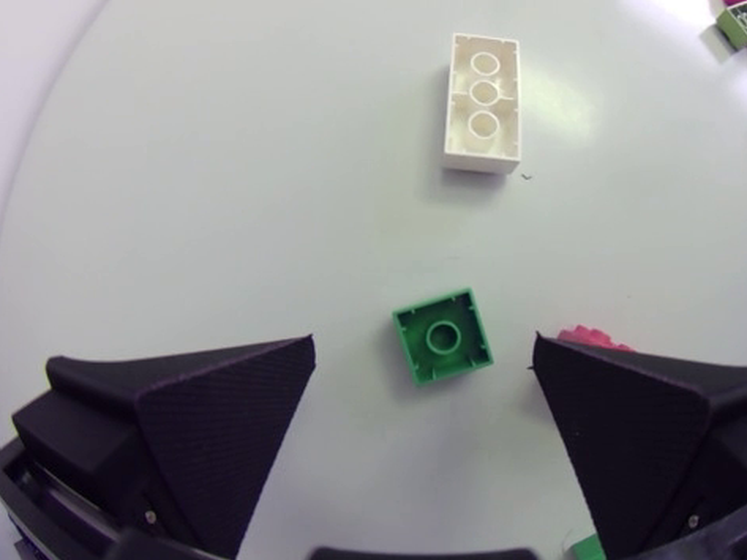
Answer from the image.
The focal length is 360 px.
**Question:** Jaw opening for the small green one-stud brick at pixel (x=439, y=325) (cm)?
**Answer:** I'd put it at 3.1 centimeters.

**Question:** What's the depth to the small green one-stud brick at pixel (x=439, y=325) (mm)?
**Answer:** Roughly 135 millimeters from the viewpoint.

